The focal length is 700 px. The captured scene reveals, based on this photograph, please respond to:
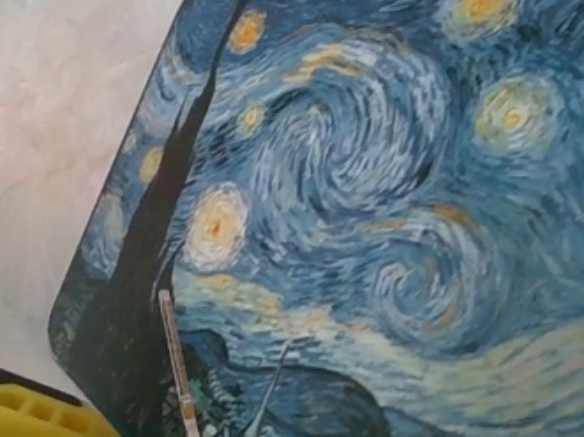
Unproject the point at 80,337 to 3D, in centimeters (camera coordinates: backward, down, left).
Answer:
(-20.1, 3.6, 6.4)

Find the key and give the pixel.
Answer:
[179, 370]

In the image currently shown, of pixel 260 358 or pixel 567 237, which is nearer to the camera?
pixel 567 237

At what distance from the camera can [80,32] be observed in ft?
1.435

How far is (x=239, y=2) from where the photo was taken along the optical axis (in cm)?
19.5

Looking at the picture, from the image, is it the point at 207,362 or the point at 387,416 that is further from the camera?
the point at 207,362

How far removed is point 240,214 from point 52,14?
376 mm

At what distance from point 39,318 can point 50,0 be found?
24.8 centimetres

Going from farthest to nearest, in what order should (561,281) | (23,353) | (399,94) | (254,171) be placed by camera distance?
(23,353), (254,171), (399,94), (561,281)

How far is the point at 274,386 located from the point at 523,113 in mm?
72

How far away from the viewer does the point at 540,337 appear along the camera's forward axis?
11.5cm

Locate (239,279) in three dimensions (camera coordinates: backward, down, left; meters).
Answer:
(-0.163, 0.014, 0.013)

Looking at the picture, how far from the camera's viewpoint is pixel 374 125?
149 millimetres

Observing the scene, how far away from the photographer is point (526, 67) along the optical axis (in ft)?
0.427

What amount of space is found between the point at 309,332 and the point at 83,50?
13.27 inches

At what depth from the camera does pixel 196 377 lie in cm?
16.3

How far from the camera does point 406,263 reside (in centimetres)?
13.4

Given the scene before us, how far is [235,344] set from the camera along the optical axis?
0.158m
